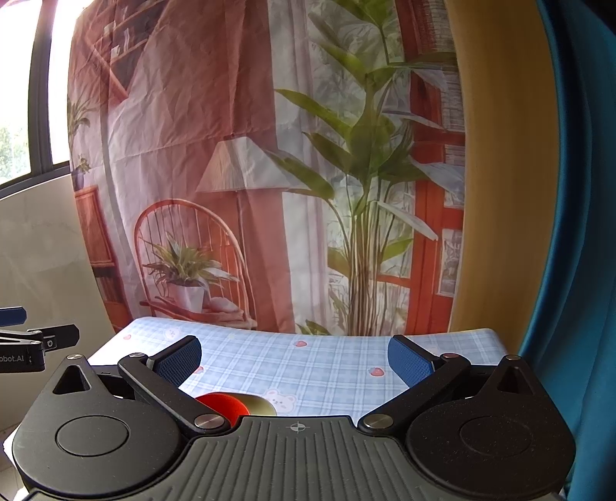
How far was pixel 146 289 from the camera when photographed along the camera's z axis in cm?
89.1

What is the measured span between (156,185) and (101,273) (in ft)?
1.666

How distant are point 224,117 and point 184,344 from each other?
610 millimetres

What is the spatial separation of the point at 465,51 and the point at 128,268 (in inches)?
44.80

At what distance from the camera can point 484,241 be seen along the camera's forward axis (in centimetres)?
51.5

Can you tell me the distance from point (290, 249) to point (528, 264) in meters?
0.577

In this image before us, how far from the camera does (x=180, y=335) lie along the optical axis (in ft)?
2.181

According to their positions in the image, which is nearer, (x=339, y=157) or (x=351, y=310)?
(x=339, y=157)

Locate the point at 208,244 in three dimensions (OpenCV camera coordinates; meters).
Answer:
(-0.222, -0.065, 0.724)

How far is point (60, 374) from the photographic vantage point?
2.51 inches

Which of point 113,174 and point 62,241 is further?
point 62,241

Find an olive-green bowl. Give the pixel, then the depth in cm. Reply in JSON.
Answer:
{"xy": [259, 405], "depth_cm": 40.5}

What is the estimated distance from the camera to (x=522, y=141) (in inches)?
16.23

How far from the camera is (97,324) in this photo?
3.663 feet

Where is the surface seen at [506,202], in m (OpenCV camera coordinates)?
(0.450, -0.141, 0.475)

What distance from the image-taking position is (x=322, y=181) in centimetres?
58.0

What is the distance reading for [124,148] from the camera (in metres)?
0.692

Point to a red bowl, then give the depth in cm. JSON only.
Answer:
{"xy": [221, 404], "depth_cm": 38.2}

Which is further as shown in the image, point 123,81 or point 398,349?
point 123,81
